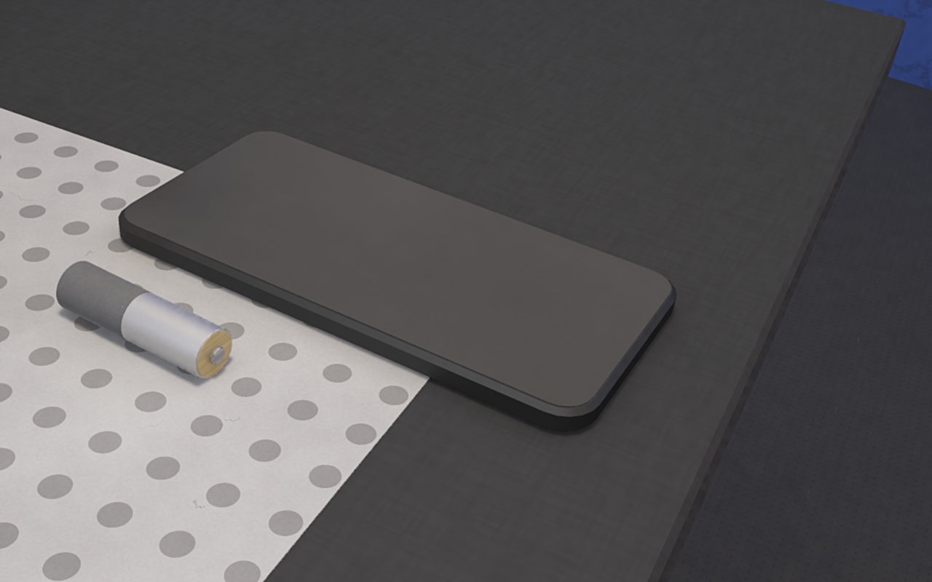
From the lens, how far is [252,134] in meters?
0.384

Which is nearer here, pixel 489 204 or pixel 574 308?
pixel 574 308

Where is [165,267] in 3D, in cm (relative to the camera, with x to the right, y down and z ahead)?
(-8.9, -0.7, 33.2)

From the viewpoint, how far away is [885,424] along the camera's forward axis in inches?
66.44

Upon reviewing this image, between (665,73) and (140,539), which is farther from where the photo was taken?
(665,73)

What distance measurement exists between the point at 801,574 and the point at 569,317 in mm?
1238

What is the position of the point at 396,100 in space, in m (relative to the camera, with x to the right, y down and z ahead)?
(-0.027, -0.074, 0.434)

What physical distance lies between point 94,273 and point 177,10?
0.717 feet

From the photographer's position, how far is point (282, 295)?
1.029ft

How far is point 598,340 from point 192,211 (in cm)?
13.0

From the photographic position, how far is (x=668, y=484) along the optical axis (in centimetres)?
27.8

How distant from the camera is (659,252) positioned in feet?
1.193

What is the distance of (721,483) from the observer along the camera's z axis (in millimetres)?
1554

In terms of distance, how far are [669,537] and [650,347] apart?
7.2 centimetres

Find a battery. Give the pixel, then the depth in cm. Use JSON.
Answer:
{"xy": [145, 319], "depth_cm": 29.1}

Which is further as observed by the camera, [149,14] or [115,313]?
[149,14]

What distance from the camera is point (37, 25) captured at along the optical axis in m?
0.460

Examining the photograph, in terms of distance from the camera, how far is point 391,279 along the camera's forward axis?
32.3 centimetres
